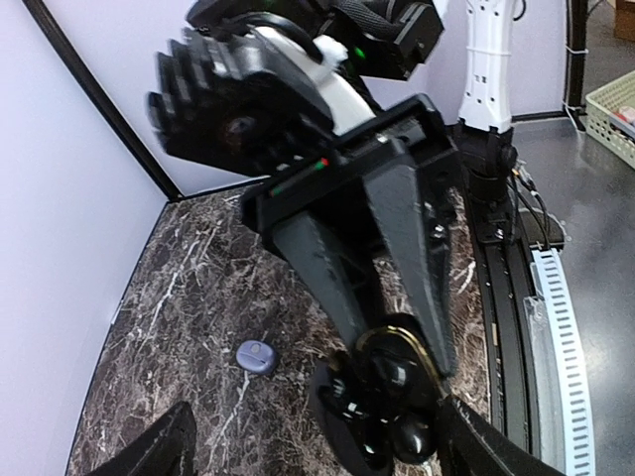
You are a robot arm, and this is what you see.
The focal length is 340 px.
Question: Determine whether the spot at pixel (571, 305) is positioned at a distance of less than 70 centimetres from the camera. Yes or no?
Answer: Yes.

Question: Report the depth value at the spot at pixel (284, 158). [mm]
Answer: The depth is 105 millimetres.

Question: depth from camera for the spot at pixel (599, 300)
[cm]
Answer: Around 33 centimetres.

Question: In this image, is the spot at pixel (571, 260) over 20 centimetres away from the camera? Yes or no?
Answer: Yes.

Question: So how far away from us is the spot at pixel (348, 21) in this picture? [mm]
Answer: 172 millimetres, roughly.

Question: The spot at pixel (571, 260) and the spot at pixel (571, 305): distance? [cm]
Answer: ~7 centimetres

